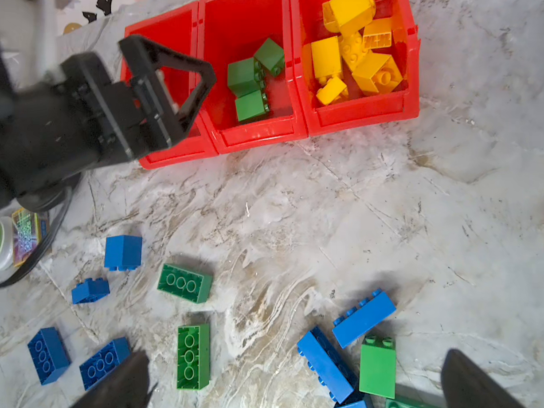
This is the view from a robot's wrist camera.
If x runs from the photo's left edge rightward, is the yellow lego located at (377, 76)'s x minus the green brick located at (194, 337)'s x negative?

No

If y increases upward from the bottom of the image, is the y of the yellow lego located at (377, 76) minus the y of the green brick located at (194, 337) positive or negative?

Positive

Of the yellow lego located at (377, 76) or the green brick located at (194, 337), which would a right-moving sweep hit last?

The yellow lego

